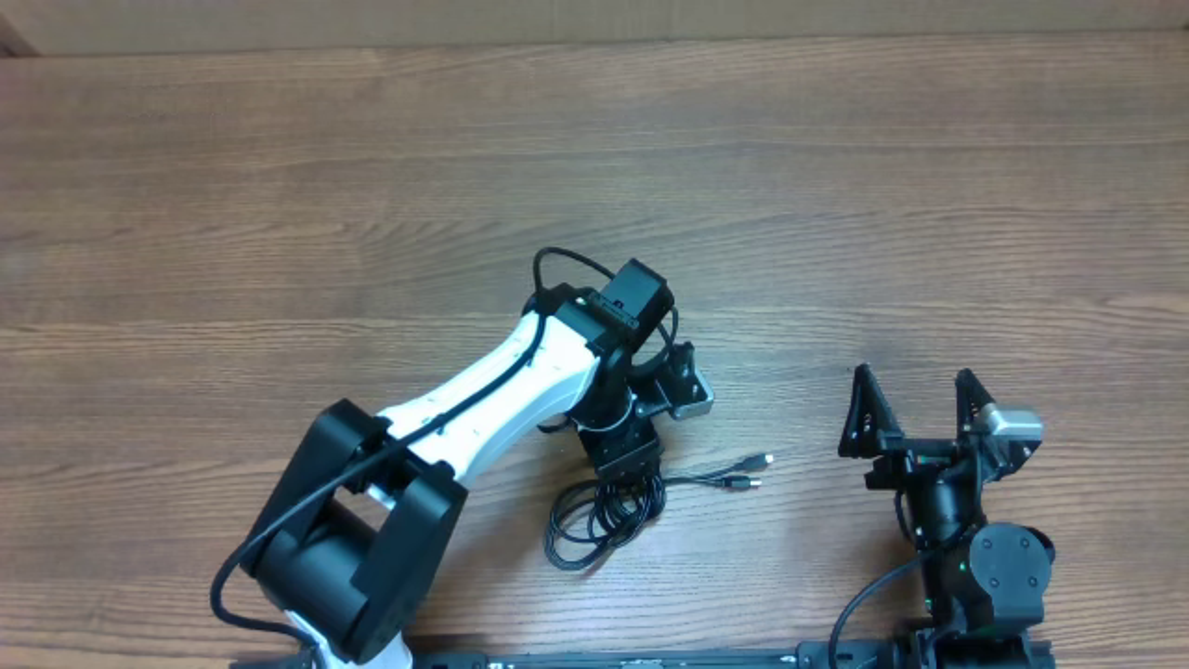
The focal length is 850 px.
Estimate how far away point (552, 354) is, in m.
0.572
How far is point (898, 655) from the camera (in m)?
0.695
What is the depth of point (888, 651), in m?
0.710
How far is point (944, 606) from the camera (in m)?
0.653
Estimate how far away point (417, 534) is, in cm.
44.0
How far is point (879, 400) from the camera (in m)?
0.706
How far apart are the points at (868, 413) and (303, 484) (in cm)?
45.4
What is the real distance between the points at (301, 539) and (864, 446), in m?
0.443
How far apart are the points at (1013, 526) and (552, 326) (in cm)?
35.3
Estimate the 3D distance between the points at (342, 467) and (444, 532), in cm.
6.4
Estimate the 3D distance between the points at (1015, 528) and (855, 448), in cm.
14.1
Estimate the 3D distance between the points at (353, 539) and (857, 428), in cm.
44.6
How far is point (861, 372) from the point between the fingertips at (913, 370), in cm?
5.1
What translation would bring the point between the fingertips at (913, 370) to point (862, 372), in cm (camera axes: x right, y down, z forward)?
-4.9, 0.1, -1.6
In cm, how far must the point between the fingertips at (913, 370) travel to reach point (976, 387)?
5.4
